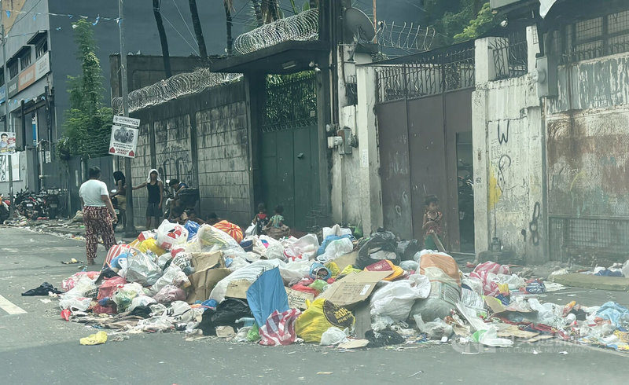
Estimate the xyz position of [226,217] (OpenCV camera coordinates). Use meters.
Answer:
(-2.27, 0.63, 19.16)

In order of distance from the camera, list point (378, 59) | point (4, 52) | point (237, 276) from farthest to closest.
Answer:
point (4, 52), point (378, 59), point (237, 276)

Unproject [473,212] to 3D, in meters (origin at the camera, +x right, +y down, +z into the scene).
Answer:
(2.72, 0.34, 12.77)

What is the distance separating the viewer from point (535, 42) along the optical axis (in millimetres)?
10727

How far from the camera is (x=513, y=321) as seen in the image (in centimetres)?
692

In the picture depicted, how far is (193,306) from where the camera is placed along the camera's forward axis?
8094 mm

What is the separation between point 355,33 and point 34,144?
32.9 metres

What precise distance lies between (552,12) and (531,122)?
5.05ft

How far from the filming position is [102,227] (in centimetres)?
1288

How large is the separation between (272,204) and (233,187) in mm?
1530

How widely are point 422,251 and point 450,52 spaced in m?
4.41

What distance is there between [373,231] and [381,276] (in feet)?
21.6

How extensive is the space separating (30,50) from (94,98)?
49.9 feet

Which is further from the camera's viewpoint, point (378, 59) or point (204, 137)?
point (204, 137)

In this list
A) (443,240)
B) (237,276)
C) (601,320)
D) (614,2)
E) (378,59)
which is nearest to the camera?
(601,320)

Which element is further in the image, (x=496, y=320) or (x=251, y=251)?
(x=251, y=251)

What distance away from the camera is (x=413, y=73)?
1341cm

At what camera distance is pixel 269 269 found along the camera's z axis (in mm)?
7582

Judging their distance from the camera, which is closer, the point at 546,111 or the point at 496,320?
the point at 496,320

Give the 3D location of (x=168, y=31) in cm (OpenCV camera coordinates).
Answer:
(-698, -773, 3575)

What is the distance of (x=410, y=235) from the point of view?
13578 mm

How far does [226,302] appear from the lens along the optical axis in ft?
24.0

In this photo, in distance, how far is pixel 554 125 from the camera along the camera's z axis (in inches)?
408
